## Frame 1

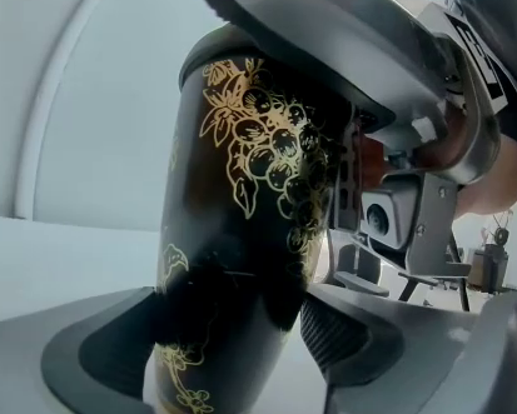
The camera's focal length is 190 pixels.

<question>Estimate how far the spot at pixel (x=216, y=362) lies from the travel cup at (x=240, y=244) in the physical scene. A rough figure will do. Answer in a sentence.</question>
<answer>The Euclidean distance from the travel cup at (x=240, y=244) to the spot at pixel (x=216, y=362) measures 7 cm.</answer>
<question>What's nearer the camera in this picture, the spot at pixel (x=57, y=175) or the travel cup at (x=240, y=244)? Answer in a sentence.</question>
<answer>The nearer to the camera, of the spot at pixel (x=57, y=175) and the travel cup at (x=240, y=244), is the travel cup at (x=240, y=244).</answer>
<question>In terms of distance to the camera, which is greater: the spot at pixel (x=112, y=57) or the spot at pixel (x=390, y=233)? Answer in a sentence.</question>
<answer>Seen from the camera, of the spot at pixel (x=112, y=57) and the spot at pixel (x=390, y=233) the further one is the spot at pixel (x=112, y=57).</answer>
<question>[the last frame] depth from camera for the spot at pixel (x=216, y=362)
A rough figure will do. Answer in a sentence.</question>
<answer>Measured from the camera, the spot at pixel (x=216, y=362) is 8 cm away.</answer>
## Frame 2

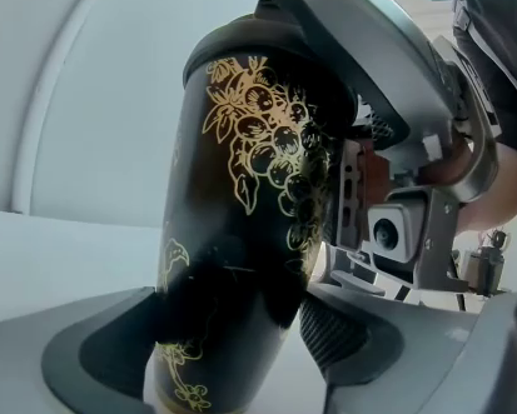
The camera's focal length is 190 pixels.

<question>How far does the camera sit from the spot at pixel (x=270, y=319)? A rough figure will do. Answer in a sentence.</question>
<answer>Seen from the camera, the spot at pixel (x=270, y=319) lies at a depth of 9 cm.</answer>
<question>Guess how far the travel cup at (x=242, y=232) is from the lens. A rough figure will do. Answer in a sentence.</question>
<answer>The picture puts the travel cup at (x=242, y=232) at a depth of 7 cm.</answer>
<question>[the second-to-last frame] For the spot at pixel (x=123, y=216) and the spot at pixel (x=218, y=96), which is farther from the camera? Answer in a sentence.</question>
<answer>Ranking the spot at pixel (x=123, y=216) and the spot at pixel (x=218, y=96) by depth, the farther comes out as the spot at pixel (x=123, y=216).</answer>
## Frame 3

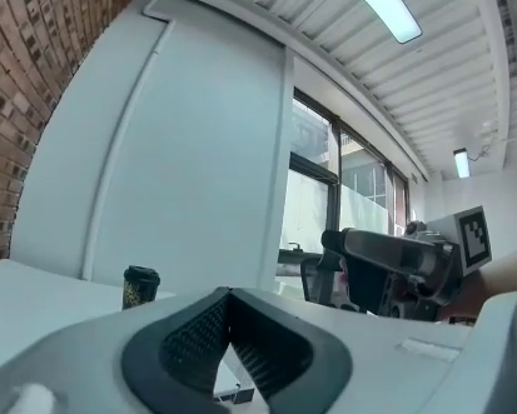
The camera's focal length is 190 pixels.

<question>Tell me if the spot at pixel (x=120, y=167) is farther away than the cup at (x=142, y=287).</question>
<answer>Yep</answer>
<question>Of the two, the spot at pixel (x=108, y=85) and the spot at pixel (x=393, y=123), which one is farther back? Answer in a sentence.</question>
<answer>Looking at the spot at pixel (x=108, y=85) and the spot at pixel (x=393, y=123), the one further back is the spot at pixel (x=393, y=123).</answer>
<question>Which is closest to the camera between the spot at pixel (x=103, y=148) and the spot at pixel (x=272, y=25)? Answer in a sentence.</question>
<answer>Depth-wise, of the spot at pixel (x=103, y=148) and the spot at pixel (x=272, y=25), the nearer is the spot at pixel (x=103, y=148).</answer>
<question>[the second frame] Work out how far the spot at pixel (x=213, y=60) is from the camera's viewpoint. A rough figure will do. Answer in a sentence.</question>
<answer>The spot at pixel (x=213, y=60) has a depth from the camera of 7 cm.</answer>
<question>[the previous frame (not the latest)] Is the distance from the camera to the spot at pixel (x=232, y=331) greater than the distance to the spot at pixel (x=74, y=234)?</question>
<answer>Nope</answer>
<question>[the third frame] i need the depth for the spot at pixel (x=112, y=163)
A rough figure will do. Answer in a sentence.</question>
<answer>The estimated depth of the spot at pixel (x=112, y=163) from the camera is 67 cm.</answer>
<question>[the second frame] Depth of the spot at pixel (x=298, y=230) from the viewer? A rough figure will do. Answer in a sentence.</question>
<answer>Looking through the camera, the spot at pixel (x=298, y=230) is about 8 cm away.</answer>
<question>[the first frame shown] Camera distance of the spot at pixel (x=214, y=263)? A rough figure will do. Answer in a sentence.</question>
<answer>The spot at pixel (x=214, y=263) sits 8 cm from the camera.</answer>
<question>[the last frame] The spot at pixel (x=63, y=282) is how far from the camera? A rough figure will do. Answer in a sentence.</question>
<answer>Looking through the camera, the spot at pixel (x=63, y=282) is about 46 cm away.</answer>
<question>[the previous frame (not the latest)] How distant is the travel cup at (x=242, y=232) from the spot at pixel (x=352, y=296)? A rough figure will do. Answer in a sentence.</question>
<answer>The segment joining the spot at pixel (x=352, y=296) and the travel cup at (x=242, y=232) has a length of 7 cm.</answer>
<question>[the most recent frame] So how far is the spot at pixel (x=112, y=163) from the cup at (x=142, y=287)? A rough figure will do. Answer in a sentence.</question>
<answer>The 3D distance between the spot at pixel (x=112, y=163) and the cup at (x=142, y=287) comes to 63 cm.</answer>
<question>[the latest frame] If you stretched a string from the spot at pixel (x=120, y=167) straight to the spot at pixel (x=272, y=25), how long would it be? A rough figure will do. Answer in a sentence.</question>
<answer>As the crow flies, the spot at pixel (x=120, y=167) to the spot at pixel (x=272, y=25) is 157 cm.</answer>
